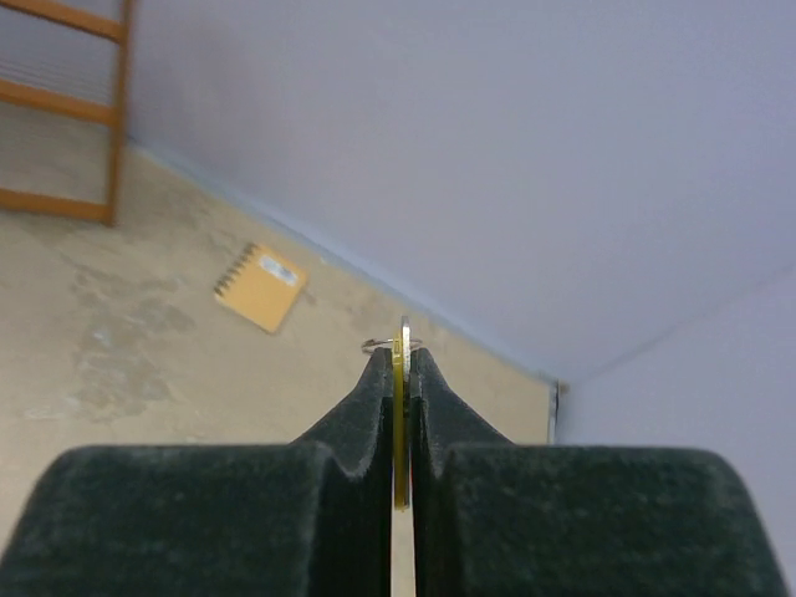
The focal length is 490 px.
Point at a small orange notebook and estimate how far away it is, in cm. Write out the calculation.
Pixel: (261, 286)
Opposite edges: (232, 267), (291, 304)
Size in pixels = sqrt((291 - 232)^2 + (304 - 267)^2) = 70 px
Real size: about 8.4 cm
Depth = focal length * real size / size in pixels = 490 * 8.4 / 70 = 58.8 cm
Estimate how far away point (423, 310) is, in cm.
73.6
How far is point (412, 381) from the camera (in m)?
0.11
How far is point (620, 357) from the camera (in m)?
0.74
